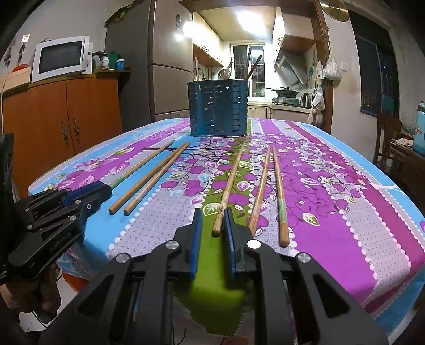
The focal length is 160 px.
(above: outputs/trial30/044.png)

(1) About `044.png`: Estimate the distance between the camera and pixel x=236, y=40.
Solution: Approximately 106.3 inches.
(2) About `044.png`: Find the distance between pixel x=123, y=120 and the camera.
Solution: Approximately 41.5 inches.
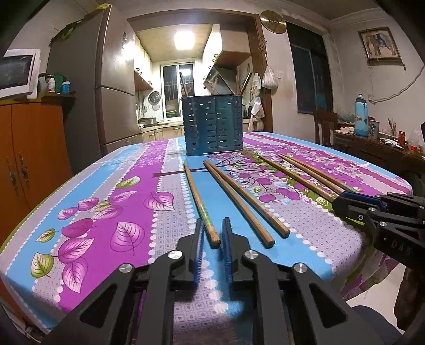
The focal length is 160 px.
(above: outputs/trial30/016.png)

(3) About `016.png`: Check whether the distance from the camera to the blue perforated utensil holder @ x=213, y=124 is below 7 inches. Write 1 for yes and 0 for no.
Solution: 0
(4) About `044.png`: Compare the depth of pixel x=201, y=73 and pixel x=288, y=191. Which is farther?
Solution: Pixel x=201, y=73.
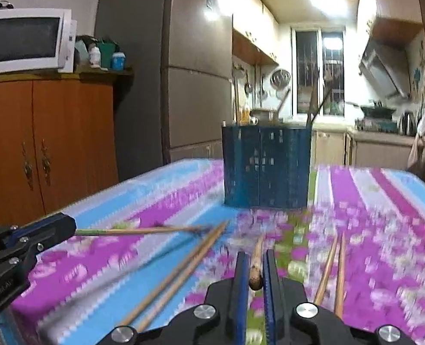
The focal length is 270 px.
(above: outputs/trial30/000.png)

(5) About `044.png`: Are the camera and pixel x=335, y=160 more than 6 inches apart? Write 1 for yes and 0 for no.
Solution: 1
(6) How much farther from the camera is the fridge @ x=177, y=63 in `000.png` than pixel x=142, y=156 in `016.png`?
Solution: 25.4 inches.
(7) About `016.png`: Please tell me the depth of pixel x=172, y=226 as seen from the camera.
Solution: Approximately 5.5 inches.
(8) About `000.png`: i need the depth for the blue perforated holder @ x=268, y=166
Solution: Approximately 16.0 inches.
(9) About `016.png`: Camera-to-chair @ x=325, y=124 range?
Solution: Approximately 63.3 inches.
